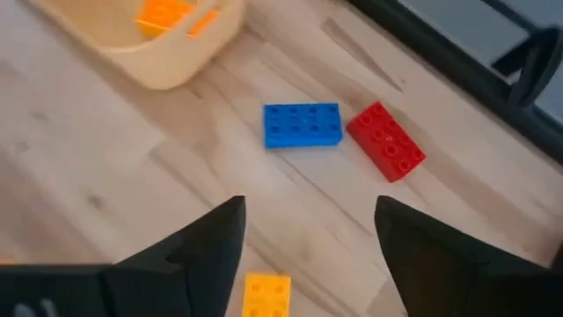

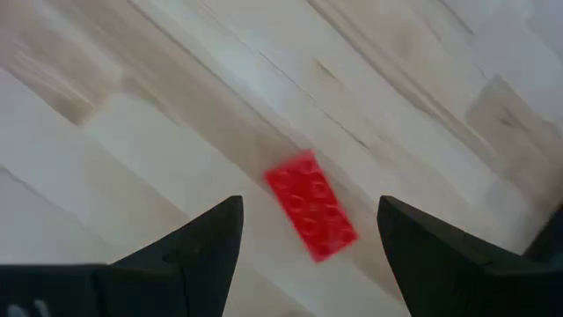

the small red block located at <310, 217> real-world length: 63 millimetres
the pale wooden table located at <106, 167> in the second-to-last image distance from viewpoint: 226 millimetres
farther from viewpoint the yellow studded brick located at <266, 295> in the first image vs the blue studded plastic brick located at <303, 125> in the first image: the blue studded plastic brick
